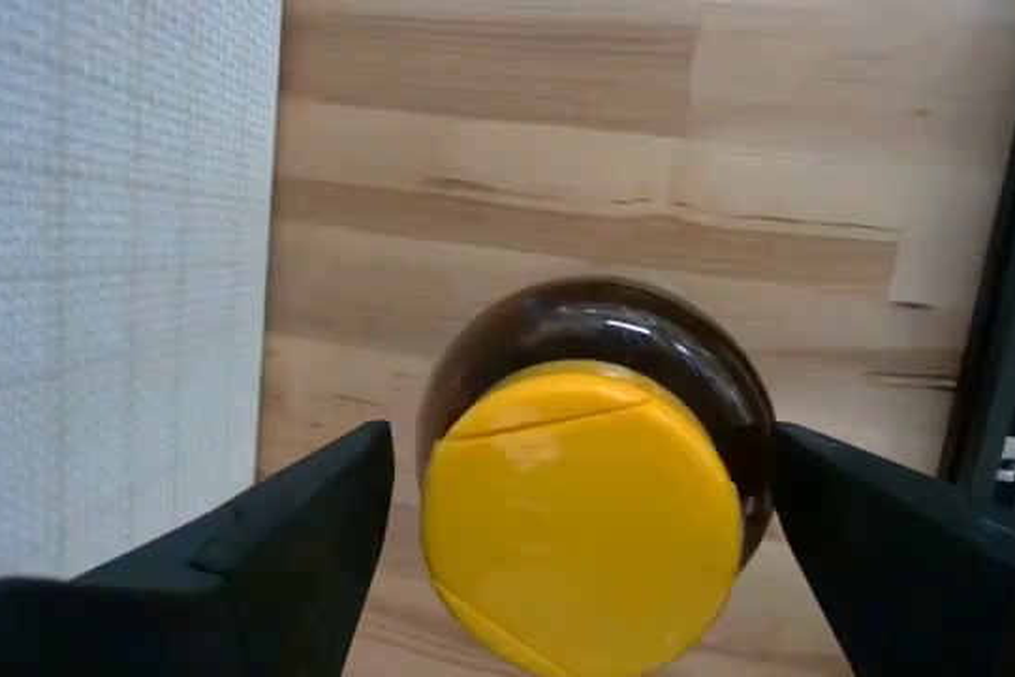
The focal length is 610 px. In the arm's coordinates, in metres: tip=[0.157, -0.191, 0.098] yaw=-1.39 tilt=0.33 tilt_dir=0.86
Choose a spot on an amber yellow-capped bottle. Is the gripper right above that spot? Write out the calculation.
Amber yellow-capped bottle: pixel (581, 478)
Going straight down, the gripper lands at: (587, 442)
Error right in the image ~ 0.003 m
Error up in the image ~ 0.003 m
Image right, in the arm's axes = (cos(yaw), sin(yaw)) = (cos(-1.39), sin(-1.39)) = (0.180, -0.984)
Image up, in the arm's axes = (-sin(yaw), cos(yaw)) = (0.984, 0.180)
Move = error right * image right + error up * image up = 0.003 * (0.180, -0.984) + 0.003 * (0.984, 0.180) = (0.003, -0.002) m
Goal = tip + move = (0.157, -0.191) + (0.003, -0.002) = (0.160, -0.193) m
Length of the move = sqrt(0.003**2 + (-0.002)**2) = 0.004 m
Lined up (within 0.02 m)? 0.004 < 0.02, so yes
